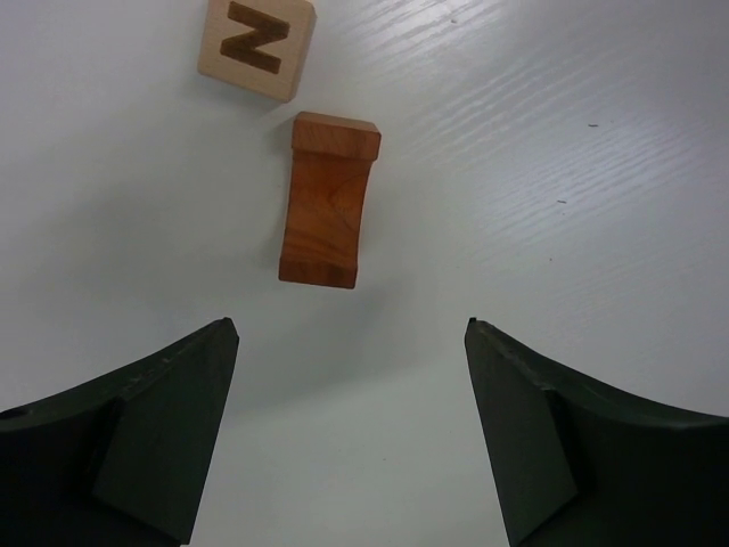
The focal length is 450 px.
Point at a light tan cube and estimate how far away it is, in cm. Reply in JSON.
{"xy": [254, 48], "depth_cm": 13.6}
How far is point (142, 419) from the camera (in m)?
0.089
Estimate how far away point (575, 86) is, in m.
0.174
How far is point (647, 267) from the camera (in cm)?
21.0
